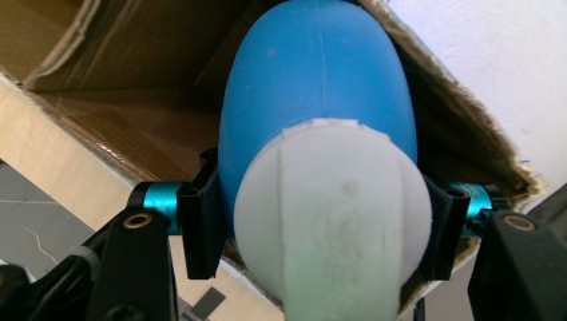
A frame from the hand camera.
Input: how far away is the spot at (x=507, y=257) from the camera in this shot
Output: about 0.060m
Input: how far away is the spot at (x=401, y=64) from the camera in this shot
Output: about 0.082m
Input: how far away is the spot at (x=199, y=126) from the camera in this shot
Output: about 0.185m
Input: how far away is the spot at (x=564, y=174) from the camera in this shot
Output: about 0.254m
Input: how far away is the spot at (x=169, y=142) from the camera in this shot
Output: about 0.137m
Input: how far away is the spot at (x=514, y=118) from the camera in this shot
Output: about 0.245m
